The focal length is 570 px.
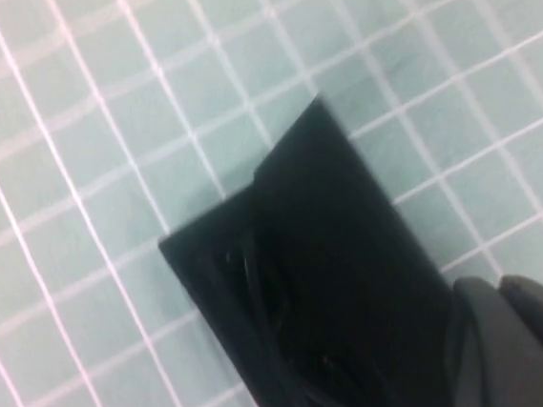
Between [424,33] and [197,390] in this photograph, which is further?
[424,33]

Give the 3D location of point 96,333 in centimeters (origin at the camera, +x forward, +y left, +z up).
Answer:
(33.1, 10.0, -7.5)

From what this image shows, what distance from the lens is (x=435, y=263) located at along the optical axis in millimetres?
332

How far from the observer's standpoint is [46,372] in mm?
328

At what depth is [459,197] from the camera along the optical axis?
339mm

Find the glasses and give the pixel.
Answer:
(265,291)

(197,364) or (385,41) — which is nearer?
(197,364)

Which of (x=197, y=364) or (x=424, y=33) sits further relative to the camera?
(x=424, y=33)

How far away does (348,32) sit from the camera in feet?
1.19

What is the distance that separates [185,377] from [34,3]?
0.25m

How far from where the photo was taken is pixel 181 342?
0.33 m

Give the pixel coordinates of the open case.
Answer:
[337, 291]

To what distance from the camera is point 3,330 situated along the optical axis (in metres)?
0.33

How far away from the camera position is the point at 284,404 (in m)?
0.29

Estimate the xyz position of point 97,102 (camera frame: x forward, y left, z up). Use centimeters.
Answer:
(35.8, 10.8, 6.3)

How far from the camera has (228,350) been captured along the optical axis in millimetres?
312

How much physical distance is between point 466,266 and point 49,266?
0.24 m

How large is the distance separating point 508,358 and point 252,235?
26.1cm

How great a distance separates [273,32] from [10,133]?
0.571 ft
